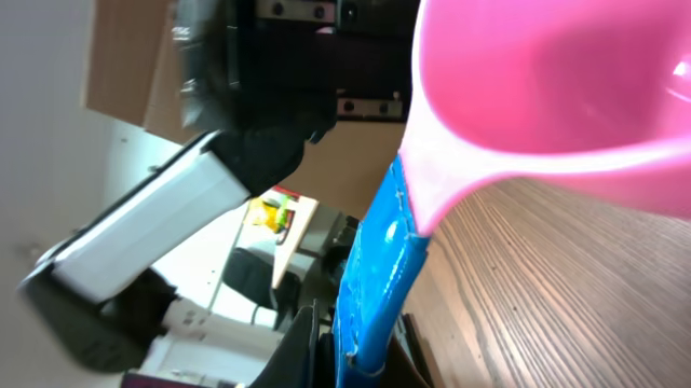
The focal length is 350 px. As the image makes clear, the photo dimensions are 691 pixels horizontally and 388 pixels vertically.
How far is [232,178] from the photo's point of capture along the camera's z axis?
26.4 centimetres

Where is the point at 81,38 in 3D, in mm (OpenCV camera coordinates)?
(-1628, -971, 2164)

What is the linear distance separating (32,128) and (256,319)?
2031 mm

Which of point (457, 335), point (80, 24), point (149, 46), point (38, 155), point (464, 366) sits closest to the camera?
point (464, 366)

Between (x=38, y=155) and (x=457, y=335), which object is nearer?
(x=457, y=335)

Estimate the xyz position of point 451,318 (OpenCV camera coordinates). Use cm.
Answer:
(15.4, 17.6, 49.0)

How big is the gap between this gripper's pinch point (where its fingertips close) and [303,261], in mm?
2730

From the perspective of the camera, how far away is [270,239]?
2.723 meters

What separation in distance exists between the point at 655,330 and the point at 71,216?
3176mm

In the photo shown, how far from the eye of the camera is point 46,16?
6.877ft

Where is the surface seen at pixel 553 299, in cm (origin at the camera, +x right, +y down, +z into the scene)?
(21.7, 10.9, 35.6)

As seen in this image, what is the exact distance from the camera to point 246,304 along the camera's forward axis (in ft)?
9.402

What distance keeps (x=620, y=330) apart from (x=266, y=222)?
7.579ft

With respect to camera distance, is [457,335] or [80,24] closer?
[457,335]

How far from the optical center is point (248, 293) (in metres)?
2.630

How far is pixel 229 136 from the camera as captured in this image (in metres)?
0.246

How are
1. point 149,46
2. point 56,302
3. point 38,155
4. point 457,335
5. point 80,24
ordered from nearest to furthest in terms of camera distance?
1. point 56,302
2. point 457,335
3. point 149,46
4. point 80,24
5. point 38,155

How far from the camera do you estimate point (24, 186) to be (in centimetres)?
242.2

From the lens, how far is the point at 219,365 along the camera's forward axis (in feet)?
1.182

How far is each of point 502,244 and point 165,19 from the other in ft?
2.640

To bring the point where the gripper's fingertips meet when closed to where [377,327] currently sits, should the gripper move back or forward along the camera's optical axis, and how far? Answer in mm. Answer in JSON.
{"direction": "back", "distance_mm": 30}

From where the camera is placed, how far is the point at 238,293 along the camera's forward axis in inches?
110.43

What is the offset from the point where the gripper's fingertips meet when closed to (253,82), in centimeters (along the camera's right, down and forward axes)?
(-4.4, -9.0, 8.0)

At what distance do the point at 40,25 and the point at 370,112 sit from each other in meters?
2.828

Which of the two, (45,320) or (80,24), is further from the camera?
(80,24)

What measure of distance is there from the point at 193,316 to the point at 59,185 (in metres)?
2.795

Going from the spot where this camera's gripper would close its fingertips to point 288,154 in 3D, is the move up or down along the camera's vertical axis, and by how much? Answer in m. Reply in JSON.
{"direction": "up", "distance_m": 0.063}
